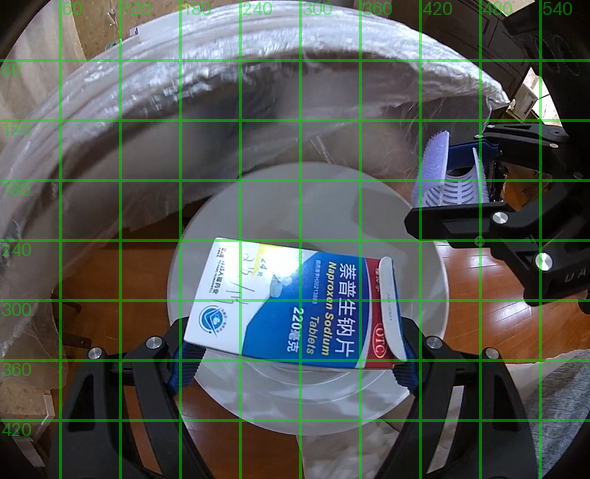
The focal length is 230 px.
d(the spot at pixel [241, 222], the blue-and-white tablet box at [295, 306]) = 0.175 metres
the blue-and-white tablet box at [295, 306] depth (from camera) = 0.072 metres
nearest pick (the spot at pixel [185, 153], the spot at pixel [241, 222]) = the spot at pixel [185, 153]
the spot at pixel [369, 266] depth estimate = 0.083 metres
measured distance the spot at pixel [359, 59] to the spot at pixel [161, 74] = 0.103 metres
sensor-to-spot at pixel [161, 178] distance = 0.084 metres
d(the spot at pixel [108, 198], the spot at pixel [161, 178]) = 0.026 metres
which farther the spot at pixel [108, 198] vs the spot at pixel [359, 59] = the spot at pixel [359, 59]
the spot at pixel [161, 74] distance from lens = 0.071 metres
